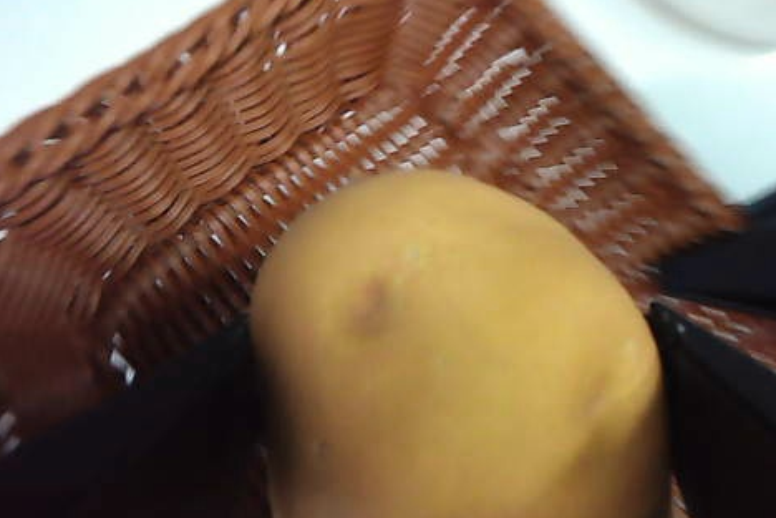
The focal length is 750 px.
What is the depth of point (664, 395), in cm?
12.0
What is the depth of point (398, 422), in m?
0.096
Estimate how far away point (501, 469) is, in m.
0.095
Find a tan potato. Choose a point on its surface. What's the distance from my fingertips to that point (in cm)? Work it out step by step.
Where the fingertips would meet: at (458, 331), depth ≈ 13.3 cm
Tan potato: at (463, 379), depth ≈ 9.7 cm
Ahead = object depth − fingertip depth = 9.7 − 13.3 = -3.6 cm
Right of the fingertips ≈ 0.1 cm
Down from the fingertips ≈ -0.1 cm
Total distance = √(ahead² + right² + down²) = √((-3.6)² + 0.1² + (-0.1)²) = 3.6 cm
